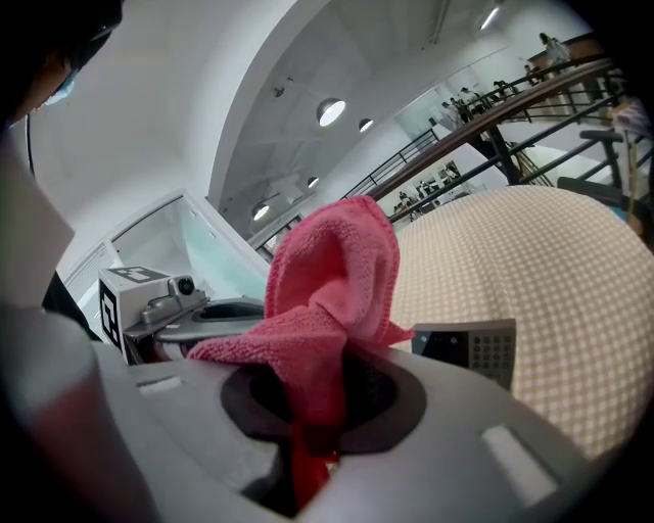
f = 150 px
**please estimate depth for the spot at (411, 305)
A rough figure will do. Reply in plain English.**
Seen from the camera, the spot at (411, 305) lies at a depth of 0.44 m.

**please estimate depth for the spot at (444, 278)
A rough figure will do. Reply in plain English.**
Seen from the camera, the spot at (444, 278) lies at a depth of 0.40 m.

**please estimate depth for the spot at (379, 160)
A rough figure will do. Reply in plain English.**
Seen from the camera, the spot at (379, 160) lies at a depth of 5.72 m.

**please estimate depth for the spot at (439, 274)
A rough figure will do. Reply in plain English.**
Seen from the camera, the spot at (439, 274) lies at a depth of 0.43 m.

